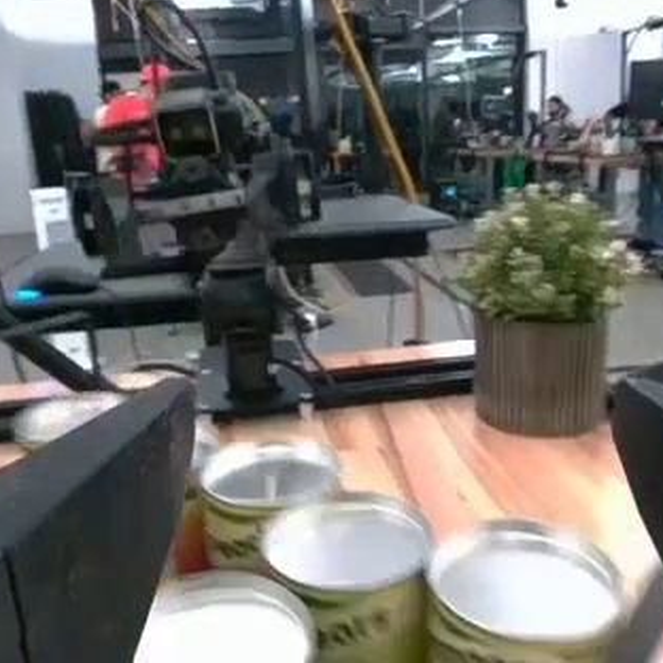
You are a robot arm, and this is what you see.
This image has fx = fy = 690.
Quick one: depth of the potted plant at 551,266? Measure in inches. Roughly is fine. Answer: 25
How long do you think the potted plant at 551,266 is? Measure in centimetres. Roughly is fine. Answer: 23
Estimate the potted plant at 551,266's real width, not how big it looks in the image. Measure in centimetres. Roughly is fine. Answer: 13
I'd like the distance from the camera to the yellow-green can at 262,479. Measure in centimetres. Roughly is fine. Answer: 31
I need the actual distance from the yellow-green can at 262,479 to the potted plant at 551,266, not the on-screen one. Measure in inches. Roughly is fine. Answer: 16
